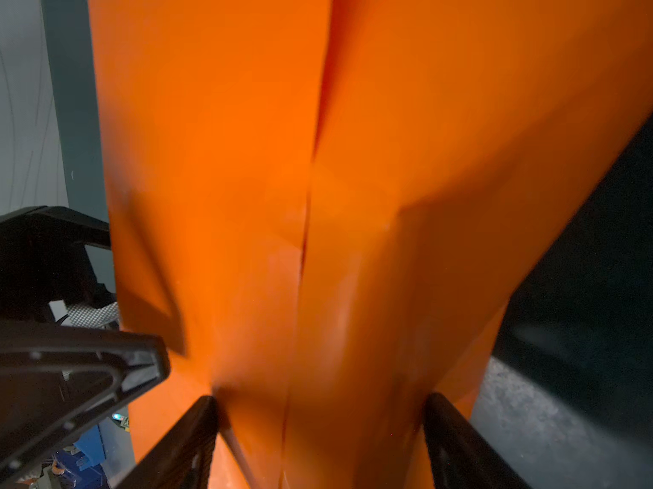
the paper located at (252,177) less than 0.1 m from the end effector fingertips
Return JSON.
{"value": true}

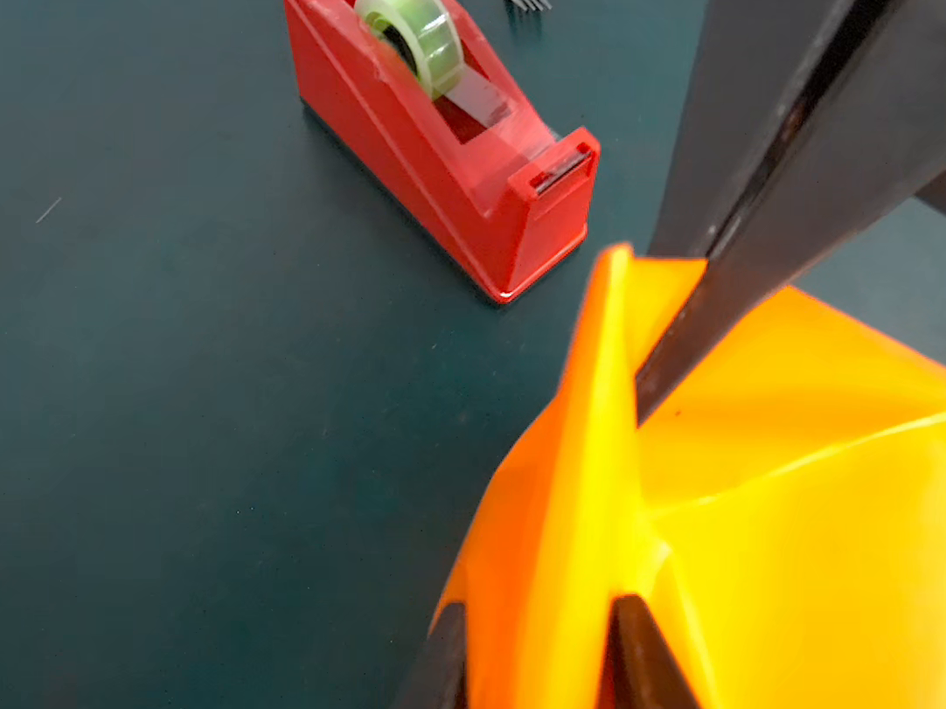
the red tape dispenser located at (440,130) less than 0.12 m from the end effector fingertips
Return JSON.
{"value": false}

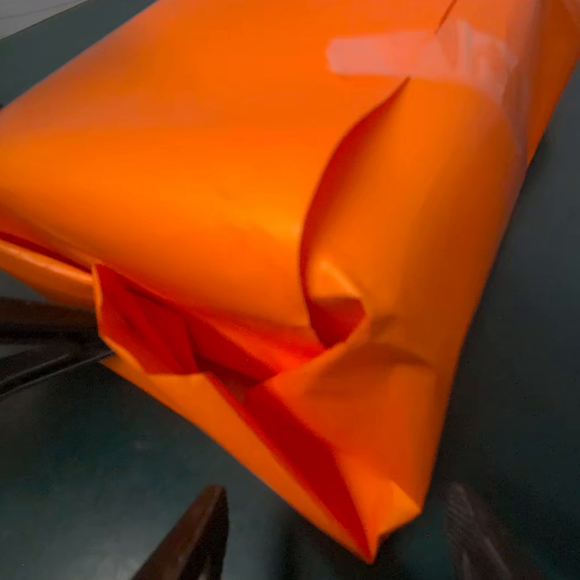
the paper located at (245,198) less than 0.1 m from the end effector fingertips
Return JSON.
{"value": true}

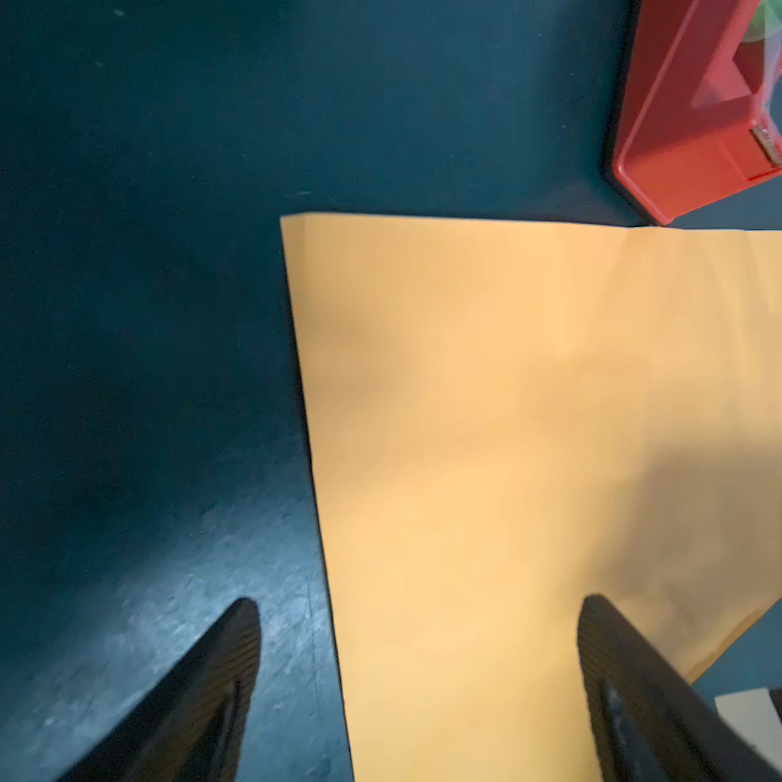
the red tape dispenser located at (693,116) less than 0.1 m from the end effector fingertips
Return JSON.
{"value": false}

